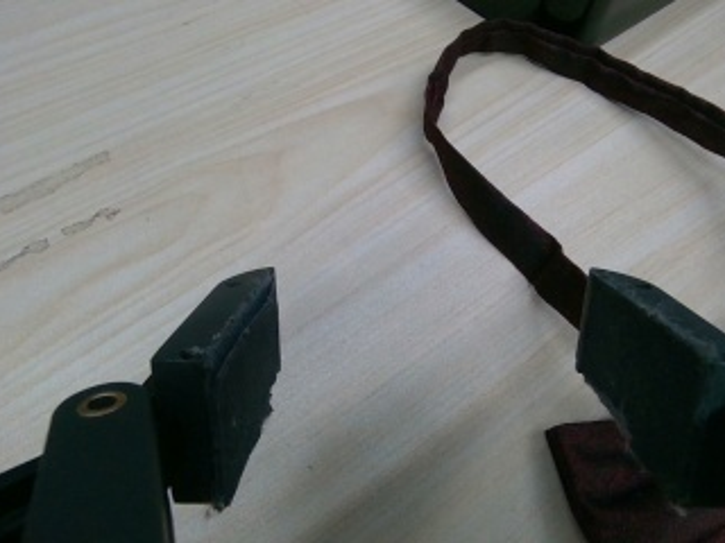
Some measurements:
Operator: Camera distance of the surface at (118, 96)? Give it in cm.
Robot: 19.6 centimetres.
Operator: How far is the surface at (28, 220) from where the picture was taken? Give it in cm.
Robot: 16.7 centimetres.
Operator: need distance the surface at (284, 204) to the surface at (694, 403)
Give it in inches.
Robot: 5.1 inches.
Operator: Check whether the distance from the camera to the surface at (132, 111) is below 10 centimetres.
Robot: No.
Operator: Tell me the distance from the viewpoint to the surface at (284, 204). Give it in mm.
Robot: 167 millimetres.
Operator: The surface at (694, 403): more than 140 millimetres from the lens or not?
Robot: No.
